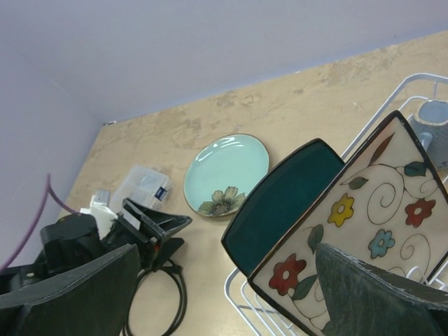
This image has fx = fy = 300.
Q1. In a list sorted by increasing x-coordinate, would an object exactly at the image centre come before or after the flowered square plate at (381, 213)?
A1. before

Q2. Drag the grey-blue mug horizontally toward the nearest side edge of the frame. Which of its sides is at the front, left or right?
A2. right

